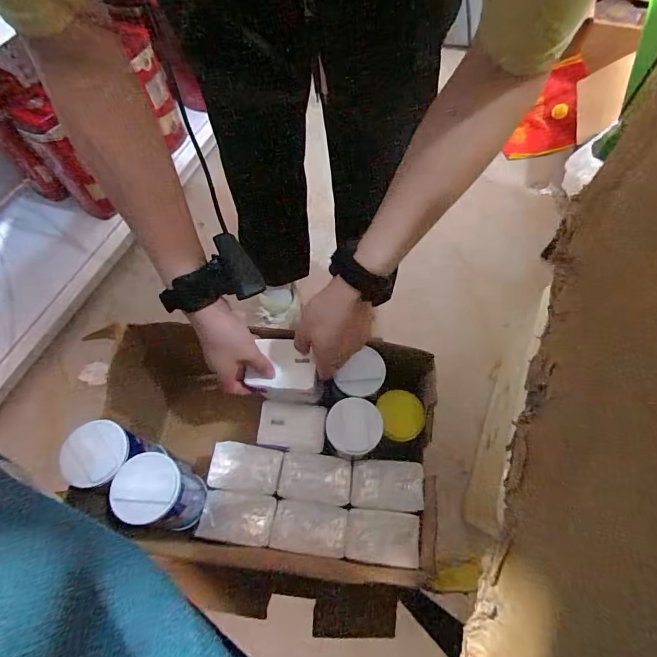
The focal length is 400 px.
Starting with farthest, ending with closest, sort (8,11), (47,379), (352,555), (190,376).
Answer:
(47,379) → (190,376) → (352,555) → (8,11)

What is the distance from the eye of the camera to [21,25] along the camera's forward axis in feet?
0.899

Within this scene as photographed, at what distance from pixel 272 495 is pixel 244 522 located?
4.4cm

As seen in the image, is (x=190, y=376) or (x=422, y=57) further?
(x=190, y=376)

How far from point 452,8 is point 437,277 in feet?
2.619

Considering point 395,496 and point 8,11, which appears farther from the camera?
point 395,496

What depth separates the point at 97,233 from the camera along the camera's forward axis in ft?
3.555

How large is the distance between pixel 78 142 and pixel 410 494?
1.616 feet

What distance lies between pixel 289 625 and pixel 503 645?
2.532 ft

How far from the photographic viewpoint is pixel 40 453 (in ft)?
2.904

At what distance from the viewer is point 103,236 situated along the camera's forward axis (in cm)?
109.1

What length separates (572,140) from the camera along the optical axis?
1.121 meters

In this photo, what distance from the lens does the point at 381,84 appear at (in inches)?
19.70

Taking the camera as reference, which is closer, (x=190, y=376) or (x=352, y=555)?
(x=352, y=555)

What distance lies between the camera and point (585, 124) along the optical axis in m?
1.088

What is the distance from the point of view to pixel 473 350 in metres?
1.053

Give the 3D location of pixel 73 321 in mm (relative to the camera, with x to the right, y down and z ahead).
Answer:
(-646, -17, 1016)

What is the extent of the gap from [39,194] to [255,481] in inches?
39.85

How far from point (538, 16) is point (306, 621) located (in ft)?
3.184

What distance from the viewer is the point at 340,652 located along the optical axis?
2.584ft

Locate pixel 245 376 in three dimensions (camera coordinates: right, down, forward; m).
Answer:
(-0.102, 0.059, 0.492)

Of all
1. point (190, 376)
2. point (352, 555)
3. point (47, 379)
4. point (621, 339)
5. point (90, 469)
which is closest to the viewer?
point (621, 339)

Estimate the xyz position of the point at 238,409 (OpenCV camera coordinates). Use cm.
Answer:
(-15.6, 14.2, 70.0)
